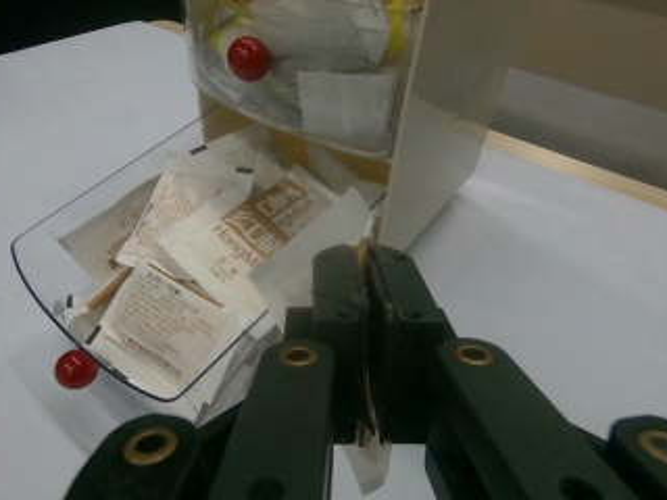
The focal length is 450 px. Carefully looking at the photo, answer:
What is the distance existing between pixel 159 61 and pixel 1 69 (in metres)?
0.161

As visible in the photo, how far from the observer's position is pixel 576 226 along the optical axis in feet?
1.125

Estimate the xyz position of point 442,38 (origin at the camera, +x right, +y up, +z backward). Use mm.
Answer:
(42, 82, -176)

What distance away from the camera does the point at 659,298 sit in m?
0.296

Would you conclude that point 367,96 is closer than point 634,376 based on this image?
Yes

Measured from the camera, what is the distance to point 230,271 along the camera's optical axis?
0.205 meters

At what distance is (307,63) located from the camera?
0.591 ft

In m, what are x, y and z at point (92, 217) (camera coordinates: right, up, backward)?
(-0.120, 0.016, -0.221)

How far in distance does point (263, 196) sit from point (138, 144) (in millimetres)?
202

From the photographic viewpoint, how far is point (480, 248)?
0.316 meters

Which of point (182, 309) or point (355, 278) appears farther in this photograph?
point (182, 309)

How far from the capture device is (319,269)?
97mm

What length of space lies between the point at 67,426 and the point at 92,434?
0.013 m

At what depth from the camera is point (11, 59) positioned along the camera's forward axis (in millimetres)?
482

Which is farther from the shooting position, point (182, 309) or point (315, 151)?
point (315, 151)

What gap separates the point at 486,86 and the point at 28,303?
0.291m

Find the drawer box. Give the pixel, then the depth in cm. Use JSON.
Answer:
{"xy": [417, 126], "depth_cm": 19.7}

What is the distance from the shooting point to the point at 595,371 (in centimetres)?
25.2
